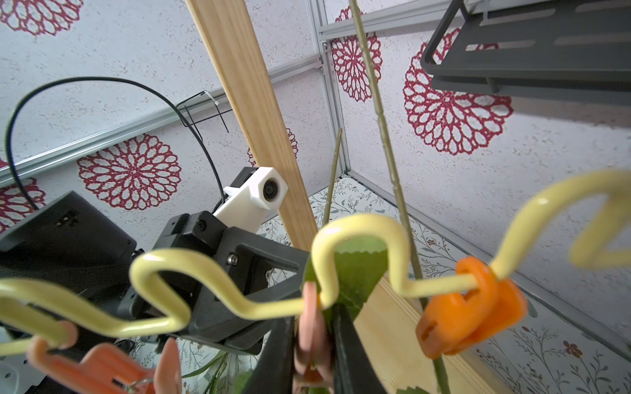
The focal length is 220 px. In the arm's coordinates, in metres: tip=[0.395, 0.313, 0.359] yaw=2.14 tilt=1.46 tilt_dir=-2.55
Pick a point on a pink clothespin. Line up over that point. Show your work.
Pink clothespin: pixel (310, 300)
Where the gripper would land: (314, 318)
Error right in the image ≈ 0.003 m
Error up in the image ≈ -0.006 m (measured parallel to the ground, though from here the point appears above the landing spot)
Image right, in the arm's axes = (cos(yaw), sin(yaw)) = (cos(2.14), sin(2.14)) = (-0.539, 0.842)
Image up, in the arm's axes = (-sin(yaw), cos(yaw)) = (-0.842, -0.539)
Move = error right × image right + error up × image up = 0.003 × (-0.539, 0.842) + (-0.006) × (-0.842, -0.539) = (0.003, 0.006) m
New position = tip + move = (0.395, 0.313) + (0.003, 0.006) = (0.398, 0.319) m
Distance to move = √(0.003² + 0.006²) = 0.007 m
Already lined up (within 0.02 m)? 0.007 < 0.02, so yes
